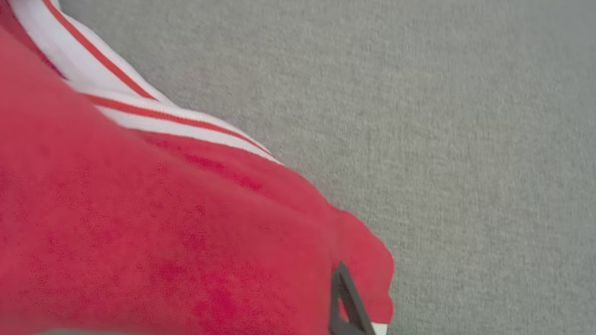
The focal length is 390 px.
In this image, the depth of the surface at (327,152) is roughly 193 millimeters.
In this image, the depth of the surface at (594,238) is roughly 198 millimeters.
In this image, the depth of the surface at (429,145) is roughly 206 millimeters.
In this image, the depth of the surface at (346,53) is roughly 227 millimeters.
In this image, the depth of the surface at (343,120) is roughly 204 millimeters.
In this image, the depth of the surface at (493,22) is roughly 273 millimeters.
